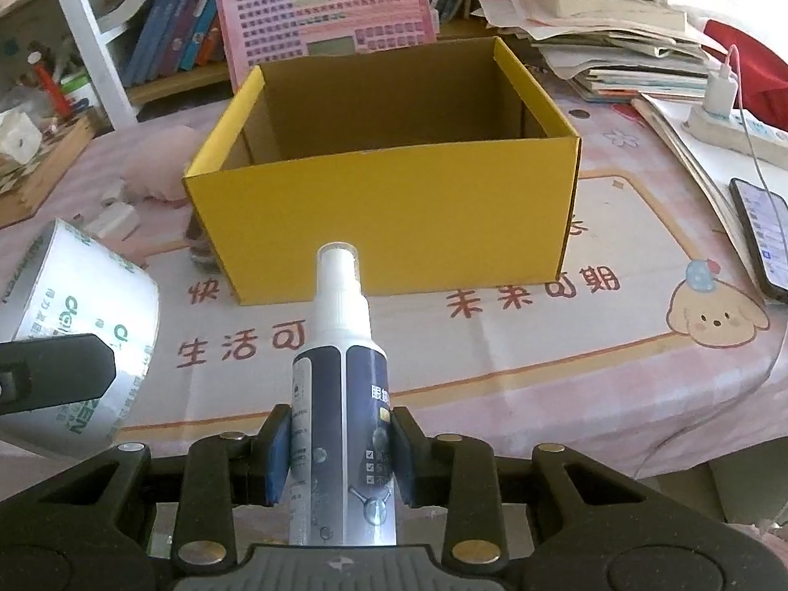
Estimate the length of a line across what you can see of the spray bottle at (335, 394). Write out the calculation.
Actual span ≈ 2.7 cm
Opposite edges: (292, 394), (387, 394)
Apparent span = 387 - 292 = 95 px
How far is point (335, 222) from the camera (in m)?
0.287
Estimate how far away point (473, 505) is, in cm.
6.9
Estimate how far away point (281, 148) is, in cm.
45.0
